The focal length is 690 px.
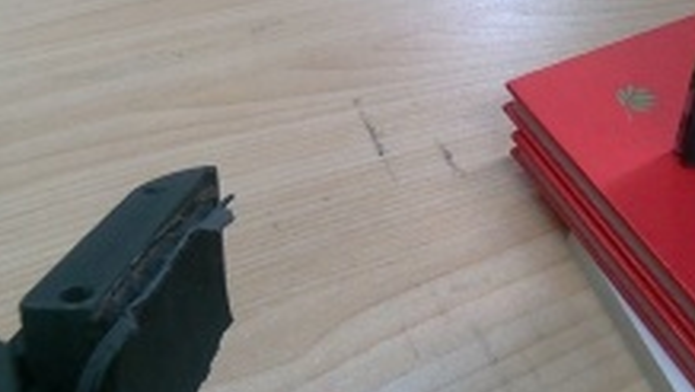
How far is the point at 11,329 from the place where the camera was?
204 millimetres

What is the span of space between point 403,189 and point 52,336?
170 millimetres

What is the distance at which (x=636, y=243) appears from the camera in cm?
17.9

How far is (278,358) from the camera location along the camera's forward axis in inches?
7.70

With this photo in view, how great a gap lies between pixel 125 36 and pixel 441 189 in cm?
14.5

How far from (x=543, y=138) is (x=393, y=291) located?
6.4 centimetres

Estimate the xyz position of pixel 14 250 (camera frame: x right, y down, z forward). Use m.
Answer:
(-0.102, 0.016, 0.221)

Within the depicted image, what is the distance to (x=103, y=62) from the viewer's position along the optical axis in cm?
27.3

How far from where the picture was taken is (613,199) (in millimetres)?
184

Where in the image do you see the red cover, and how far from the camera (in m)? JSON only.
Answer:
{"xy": [658, 170], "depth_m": 0.189}

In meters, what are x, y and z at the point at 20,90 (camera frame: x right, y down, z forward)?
(-0.121, -0.040, 0.264)

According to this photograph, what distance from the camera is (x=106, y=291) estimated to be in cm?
6.9

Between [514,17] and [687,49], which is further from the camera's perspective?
[514,17]

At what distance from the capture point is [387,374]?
19.1 centimetres

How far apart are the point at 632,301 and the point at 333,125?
11.8 centimetres

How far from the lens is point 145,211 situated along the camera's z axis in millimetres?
83

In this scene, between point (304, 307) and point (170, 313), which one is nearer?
point (170, 313)

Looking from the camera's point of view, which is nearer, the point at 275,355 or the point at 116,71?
the point at 275,355
